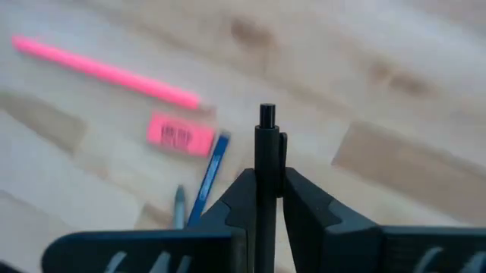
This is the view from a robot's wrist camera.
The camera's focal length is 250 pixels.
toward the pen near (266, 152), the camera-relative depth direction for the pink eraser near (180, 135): closer
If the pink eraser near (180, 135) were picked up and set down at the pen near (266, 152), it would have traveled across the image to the right.
